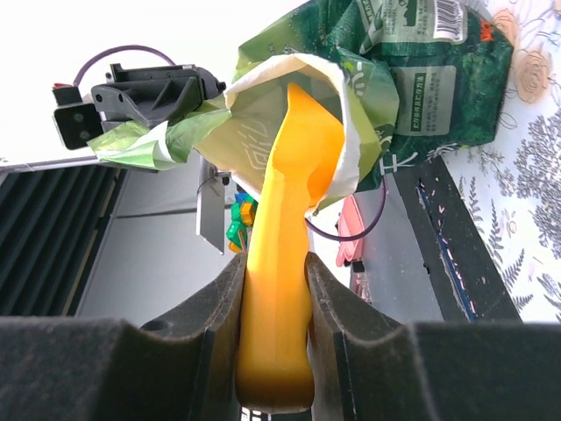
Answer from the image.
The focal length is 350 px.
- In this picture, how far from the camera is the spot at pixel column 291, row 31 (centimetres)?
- 24.7 cm.
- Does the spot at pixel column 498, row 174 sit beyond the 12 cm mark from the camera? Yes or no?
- Yes.
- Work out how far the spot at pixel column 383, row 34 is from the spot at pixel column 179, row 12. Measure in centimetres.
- 58.2 cm.
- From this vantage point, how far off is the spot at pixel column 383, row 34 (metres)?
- 0.225 m.
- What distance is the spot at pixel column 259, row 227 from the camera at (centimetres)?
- 13.8 cm.
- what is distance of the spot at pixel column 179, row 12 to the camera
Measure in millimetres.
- 664 mm.
